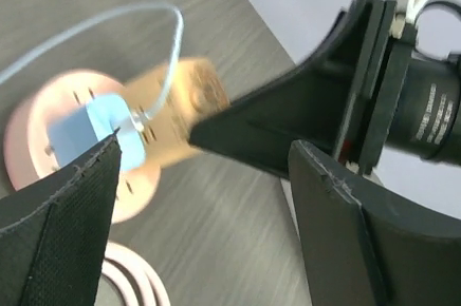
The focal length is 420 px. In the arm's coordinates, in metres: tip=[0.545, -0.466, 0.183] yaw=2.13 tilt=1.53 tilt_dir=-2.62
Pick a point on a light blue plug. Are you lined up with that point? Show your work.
Light blue plug: pixel (94, 121)
Spot straight below the gripper: (39, 245)
Offset right in the image ≈ -0.012 m (as if seen from straight overhead; perspective puts the point's pixel right of the landing spot)
Offset up in the image ≈ 0.043 m
Image right, in the arm's axes = (cos(yaw), sin(yaw)) = (cos(2.13), sin(2.13)) = (-0.531, 0.848)
Image up, in the arm's axes = (-sin(yaw), cos(yaw)) = (-0.848, -0.531)
Move = offset right × image right + offset up × image up = -0.012 × (-0.531, 0.848) + 0.043 × (-0.848, -0.531) = (-0.030, -0.033) m
Goal = tip + move = (0.545, -0.466) + (-0.030, -0.033) = (0.515, -0.499) m
Distance to move = √((-0.030)² + (-0.033)²) = 0.045 m
Lined up (within 0.02 m)? 0.045 ≥ 0.02, so no
